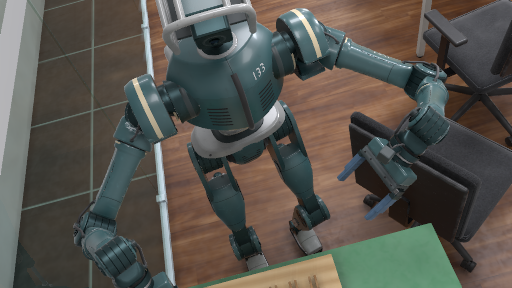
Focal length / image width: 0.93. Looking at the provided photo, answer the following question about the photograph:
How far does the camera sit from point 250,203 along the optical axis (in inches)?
94.74

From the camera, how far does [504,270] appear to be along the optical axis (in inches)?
79.10

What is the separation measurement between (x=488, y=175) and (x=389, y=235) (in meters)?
0.638

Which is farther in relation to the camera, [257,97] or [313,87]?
[313,87]

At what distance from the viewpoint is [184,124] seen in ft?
9.149

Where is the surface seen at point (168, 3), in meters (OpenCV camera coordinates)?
(-0.199, -0.319, 1.091)

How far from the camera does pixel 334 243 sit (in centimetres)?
220.7

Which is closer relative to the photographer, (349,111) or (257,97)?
(257,97)

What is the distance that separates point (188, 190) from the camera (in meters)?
2.516

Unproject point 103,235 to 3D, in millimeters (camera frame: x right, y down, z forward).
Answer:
(-317, 190, 997)

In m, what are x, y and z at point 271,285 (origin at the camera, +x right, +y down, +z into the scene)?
(0.043, 0.390, 1.324)

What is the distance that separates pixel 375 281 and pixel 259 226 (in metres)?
1.070

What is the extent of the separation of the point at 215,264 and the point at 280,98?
1037mm

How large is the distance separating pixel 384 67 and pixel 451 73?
3.774 ft

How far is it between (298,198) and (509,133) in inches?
48.14

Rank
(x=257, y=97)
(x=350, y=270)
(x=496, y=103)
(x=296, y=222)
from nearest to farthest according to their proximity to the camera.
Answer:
(x=257, y=97) < (x=350, y=270) < (x=296, y=222) < (x=496, y=103)

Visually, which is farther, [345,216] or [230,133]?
[345,216]

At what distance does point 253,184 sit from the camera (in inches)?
97.19

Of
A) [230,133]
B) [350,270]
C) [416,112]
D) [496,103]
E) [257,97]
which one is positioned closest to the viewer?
[416,112]

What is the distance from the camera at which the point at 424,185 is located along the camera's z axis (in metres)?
1.440

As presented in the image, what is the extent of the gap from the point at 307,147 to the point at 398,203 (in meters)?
0.946

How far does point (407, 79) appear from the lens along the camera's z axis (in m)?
1.186

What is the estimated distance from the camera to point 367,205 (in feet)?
7.512
